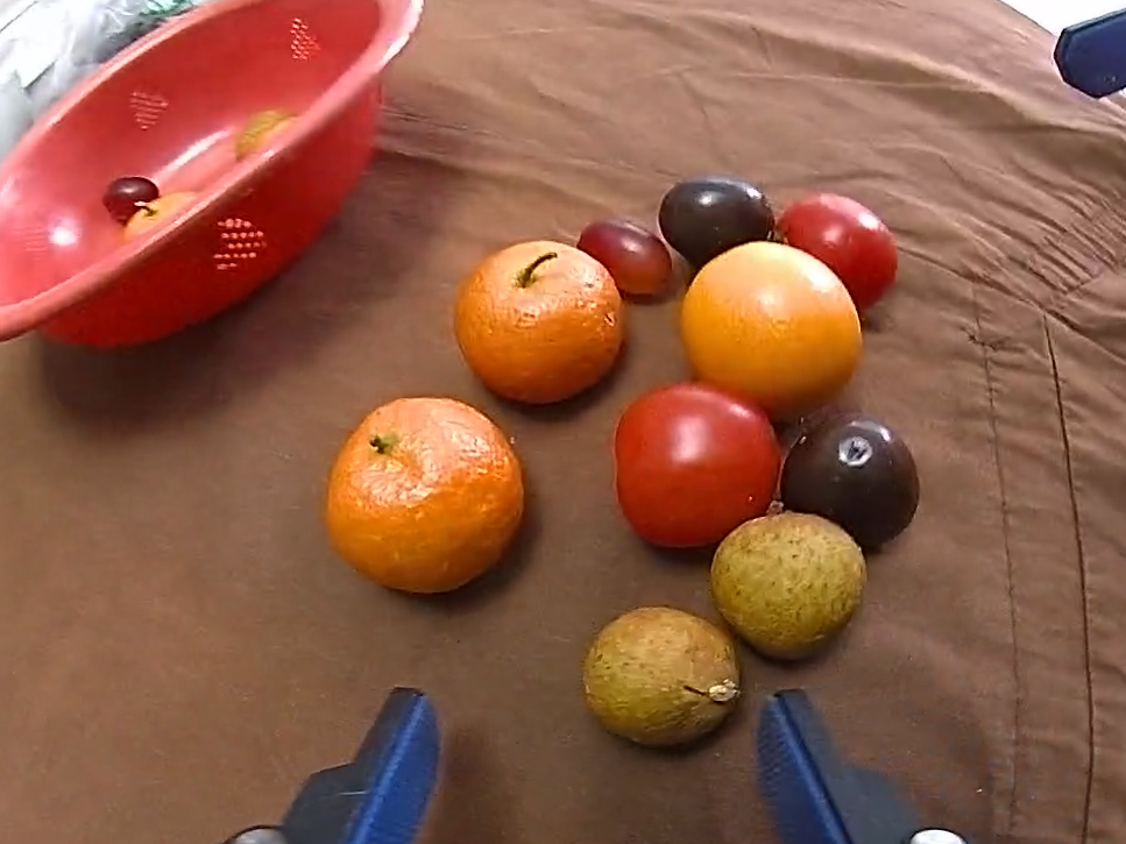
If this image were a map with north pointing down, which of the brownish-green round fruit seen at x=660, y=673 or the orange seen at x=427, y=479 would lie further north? the brownish-green round fruit
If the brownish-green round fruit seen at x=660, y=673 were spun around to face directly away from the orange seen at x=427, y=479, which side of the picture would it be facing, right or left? right
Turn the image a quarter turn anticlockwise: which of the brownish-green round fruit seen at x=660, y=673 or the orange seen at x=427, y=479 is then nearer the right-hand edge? the brownish-green round fruit
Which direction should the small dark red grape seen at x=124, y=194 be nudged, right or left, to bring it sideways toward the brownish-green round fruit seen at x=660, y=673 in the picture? right
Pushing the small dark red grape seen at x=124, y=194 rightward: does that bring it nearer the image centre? yes
